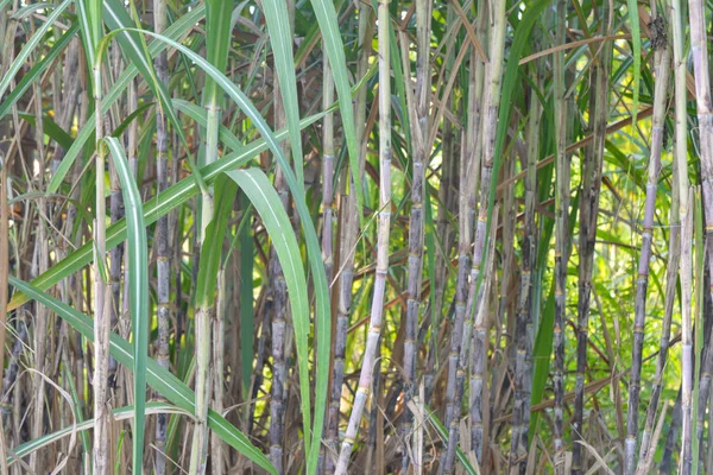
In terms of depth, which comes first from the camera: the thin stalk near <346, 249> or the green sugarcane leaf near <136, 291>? the green sugarcane leaf
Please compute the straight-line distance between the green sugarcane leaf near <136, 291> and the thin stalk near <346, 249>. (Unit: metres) roughly 1.070 m
